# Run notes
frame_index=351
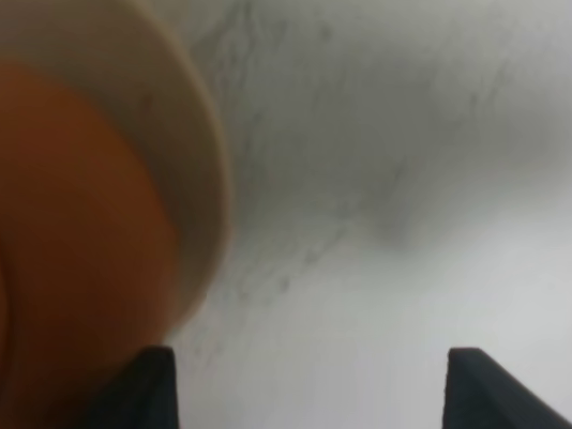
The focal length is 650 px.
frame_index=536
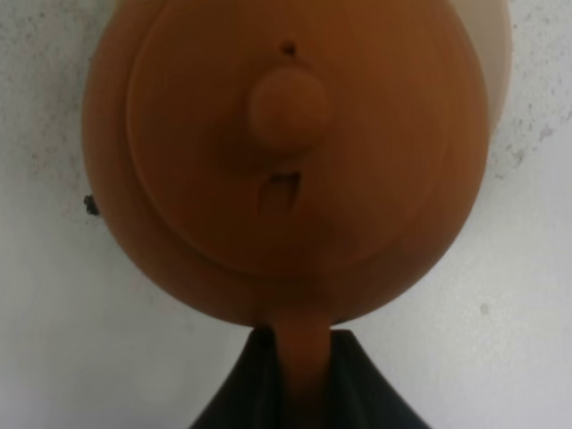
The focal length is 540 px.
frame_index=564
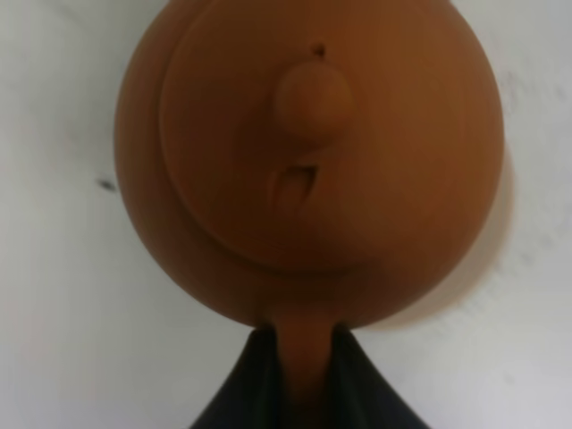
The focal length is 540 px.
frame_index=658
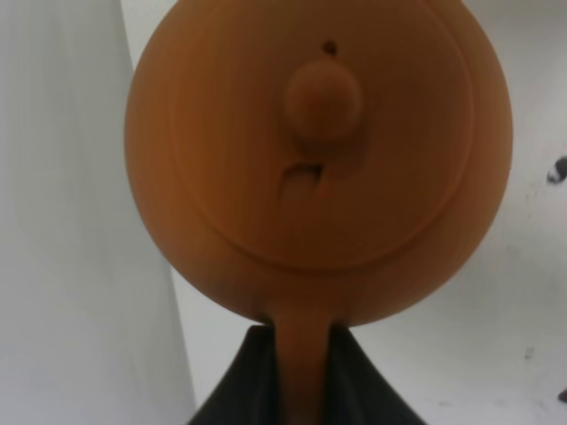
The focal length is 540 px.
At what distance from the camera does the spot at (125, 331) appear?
35.3 cm
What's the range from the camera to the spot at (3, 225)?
31.6 cm
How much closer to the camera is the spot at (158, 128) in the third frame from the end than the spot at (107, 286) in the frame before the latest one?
14.7 cm
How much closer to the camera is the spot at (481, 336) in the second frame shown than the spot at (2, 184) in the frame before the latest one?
7.8 cm
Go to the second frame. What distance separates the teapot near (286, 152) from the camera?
10.0 cm
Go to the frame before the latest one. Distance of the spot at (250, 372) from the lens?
9.9 cm
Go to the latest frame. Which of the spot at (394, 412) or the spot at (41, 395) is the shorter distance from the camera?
the spot at (394, 412)
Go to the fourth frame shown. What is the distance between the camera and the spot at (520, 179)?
18.9 cm
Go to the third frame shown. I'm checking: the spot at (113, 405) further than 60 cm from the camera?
no
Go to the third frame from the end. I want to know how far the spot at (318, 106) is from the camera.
9.9 cm
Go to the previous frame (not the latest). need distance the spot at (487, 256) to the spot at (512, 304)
2.2 cm
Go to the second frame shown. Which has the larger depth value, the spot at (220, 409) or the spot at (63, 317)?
the spot at (63, 317)
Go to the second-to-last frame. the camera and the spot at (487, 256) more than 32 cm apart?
no
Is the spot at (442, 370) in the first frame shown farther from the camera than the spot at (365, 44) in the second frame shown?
yes
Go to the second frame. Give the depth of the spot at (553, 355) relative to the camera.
17.7 cm
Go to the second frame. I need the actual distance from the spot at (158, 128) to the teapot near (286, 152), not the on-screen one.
2.5 cm
